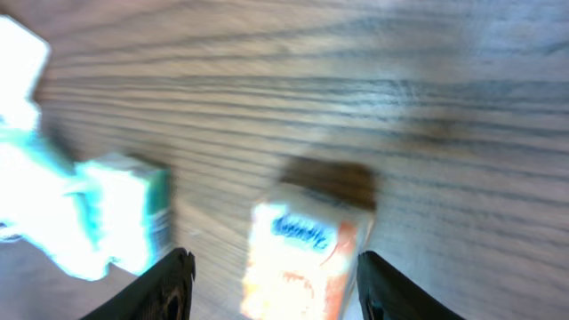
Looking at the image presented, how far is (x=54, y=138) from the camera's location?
241mm

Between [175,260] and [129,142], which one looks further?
[129,142]

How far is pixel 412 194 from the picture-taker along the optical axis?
130 mm

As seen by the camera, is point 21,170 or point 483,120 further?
point 21,170

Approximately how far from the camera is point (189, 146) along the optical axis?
0.179 metres

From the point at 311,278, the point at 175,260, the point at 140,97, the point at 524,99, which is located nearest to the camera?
the point at 175,260

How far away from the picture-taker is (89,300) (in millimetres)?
291

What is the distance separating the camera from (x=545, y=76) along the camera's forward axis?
0.100 meters

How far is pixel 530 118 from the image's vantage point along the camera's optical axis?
0.105 m

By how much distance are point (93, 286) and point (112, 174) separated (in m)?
0.177

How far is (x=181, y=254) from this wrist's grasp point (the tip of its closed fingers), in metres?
0.032

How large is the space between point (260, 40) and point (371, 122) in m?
0.066

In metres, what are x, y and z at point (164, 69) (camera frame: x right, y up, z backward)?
(-0.070, 0.053, -0.172)

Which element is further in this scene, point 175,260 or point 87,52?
point 87,52

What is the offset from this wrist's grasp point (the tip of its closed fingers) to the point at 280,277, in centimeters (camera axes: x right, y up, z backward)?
(0.0, -2.2, -4.3)

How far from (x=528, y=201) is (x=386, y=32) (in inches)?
3.44

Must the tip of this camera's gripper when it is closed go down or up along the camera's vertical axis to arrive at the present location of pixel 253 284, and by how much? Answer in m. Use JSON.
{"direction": "down", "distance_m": 0.030}

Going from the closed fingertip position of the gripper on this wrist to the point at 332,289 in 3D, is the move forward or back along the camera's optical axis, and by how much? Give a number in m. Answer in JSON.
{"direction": "forward", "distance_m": 0.031}

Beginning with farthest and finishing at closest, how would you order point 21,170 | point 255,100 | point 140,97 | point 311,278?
point 21,170 > point 140,97 > point 255,100 > point 311,278

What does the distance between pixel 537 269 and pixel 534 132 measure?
5.7cm

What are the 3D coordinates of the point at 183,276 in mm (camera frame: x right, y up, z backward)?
(-29, -35, -86)

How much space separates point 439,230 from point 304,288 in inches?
2.61

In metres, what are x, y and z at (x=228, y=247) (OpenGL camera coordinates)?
(-0.034, -0.058, -0.187)

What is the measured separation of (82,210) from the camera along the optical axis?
208mm

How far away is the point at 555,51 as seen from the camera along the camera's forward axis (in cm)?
9.8

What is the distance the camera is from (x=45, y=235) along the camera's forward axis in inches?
9.03

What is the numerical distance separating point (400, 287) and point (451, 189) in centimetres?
7.3
